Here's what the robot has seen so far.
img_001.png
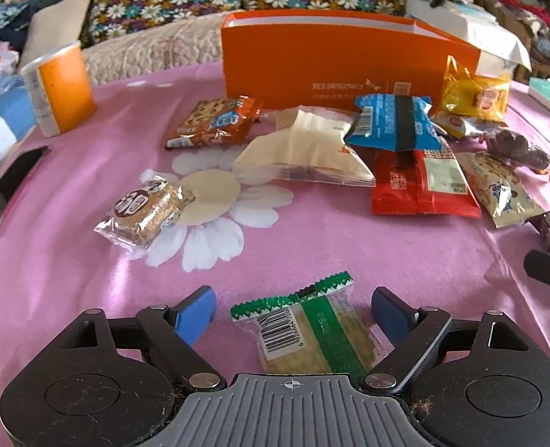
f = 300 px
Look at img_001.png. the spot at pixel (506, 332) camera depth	7 centimetres.
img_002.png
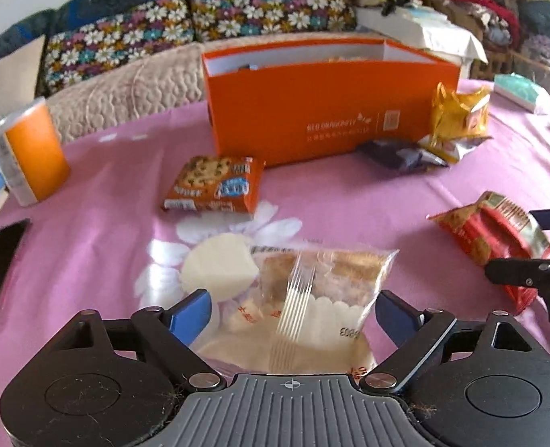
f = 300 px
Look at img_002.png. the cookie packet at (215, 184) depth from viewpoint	25 centimetres.
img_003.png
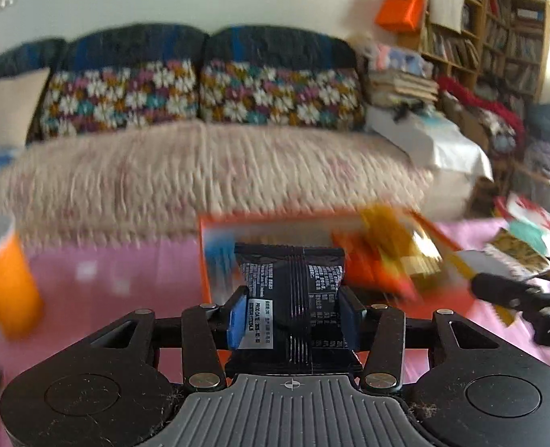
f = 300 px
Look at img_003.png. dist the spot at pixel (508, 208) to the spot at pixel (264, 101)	115 centimetres.
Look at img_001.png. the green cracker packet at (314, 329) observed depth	14 centimetres.
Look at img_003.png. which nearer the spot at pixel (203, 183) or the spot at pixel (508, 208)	The spot at pixel (203, 183).
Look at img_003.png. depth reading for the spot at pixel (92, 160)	72 centimetres.
